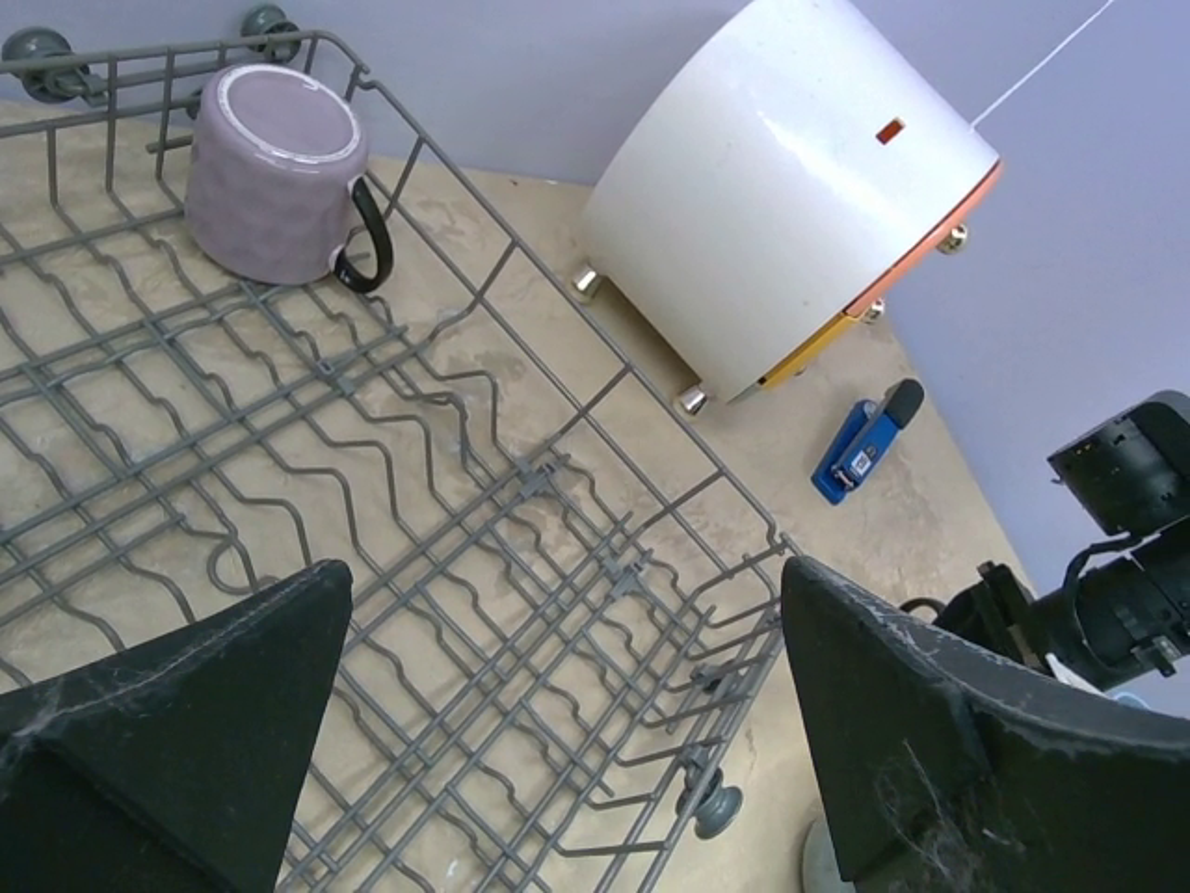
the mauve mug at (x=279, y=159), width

About 85 mm

